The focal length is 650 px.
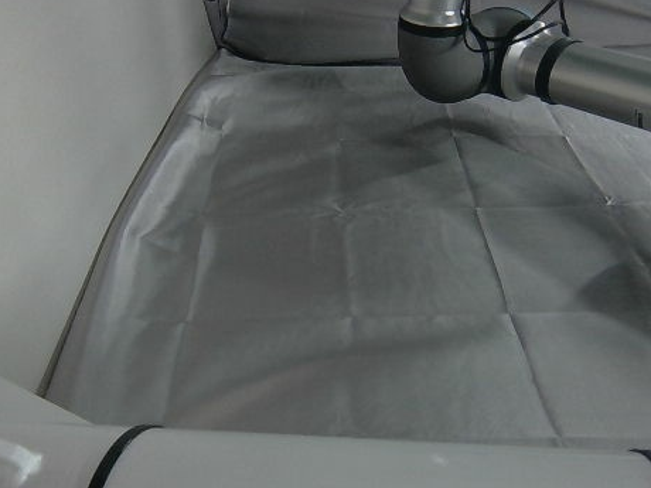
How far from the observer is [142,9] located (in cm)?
87.3

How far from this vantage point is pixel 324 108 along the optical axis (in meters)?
1.138

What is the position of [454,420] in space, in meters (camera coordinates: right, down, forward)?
(0.121, 0.165, 0.606)

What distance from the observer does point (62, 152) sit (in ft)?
2.191

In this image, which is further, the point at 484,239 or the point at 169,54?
the point at 169,54

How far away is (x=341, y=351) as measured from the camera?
26.49 inches

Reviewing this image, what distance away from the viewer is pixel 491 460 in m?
0.325

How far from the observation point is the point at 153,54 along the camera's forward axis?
36.28 inches

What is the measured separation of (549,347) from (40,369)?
0.514 metres

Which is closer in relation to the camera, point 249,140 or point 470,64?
point 470,64

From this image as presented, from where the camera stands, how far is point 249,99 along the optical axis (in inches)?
44.16

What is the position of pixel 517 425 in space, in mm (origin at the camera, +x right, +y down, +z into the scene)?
(178, 168, 604)

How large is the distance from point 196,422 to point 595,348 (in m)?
0.413

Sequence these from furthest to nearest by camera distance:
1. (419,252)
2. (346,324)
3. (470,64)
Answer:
(470,64) → (419,252) → (346,324)

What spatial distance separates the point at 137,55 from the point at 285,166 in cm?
25.2

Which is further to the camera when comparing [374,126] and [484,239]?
[374,126]

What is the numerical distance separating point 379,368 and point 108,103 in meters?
0.442

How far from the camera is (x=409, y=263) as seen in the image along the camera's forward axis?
0.788 m

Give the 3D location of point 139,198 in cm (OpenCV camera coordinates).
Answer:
(-24.2, -5.9, 84.6)

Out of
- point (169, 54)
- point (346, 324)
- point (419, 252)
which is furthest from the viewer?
point (169, 54)

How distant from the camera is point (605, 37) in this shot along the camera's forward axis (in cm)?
131.7

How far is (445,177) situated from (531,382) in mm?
385

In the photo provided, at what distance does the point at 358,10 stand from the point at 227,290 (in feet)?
2.669
